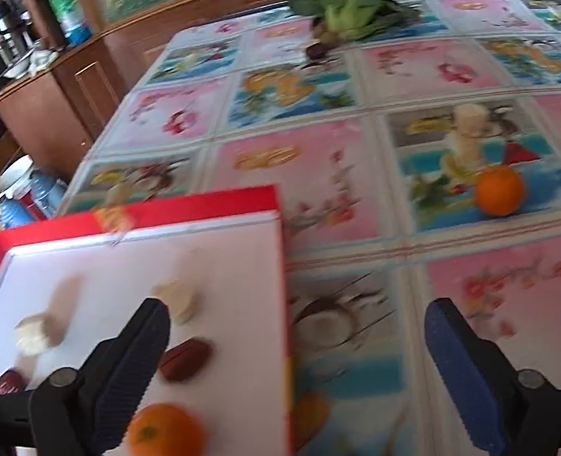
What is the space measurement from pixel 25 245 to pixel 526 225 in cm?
36.8

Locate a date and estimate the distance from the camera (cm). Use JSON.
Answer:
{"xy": [186, 360], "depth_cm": 16.6}

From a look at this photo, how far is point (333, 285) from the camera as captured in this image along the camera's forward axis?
0.634ft

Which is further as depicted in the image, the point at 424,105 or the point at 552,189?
the point at 424,105

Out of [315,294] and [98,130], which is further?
[98,130]

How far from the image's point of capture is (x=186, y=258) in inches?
8.82

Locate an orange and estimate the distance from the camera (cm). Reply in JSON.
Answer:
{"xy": [167, 440], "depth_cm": 12.4}

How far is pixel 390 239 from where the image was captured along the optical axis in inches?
7.98

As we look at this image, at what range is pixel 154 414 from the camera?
0.132 m

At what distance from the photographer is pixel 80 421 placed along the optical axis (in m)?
0.061

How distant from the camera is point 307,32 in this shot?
44.4 cm

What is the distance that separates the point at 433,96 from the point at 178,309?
0.260 meters

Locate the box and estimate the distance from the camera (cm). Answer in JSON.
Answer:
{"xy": [132, 267], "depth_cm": 22.7}

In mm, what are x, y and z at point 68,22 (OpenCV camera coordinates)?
(-805, -747, 1038)

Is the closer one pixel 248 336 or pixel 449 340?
pixel 449 340

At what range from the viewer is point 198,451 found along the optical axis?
0.431 ft

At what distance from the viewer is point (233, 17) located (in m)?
0.572

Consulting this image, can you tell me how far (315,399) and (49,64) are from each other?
1419mm

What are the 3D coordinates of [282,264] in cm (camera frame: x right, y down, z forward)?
(0.1, 1.8, 18.5)

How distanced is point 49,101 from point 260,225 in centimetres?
136.4
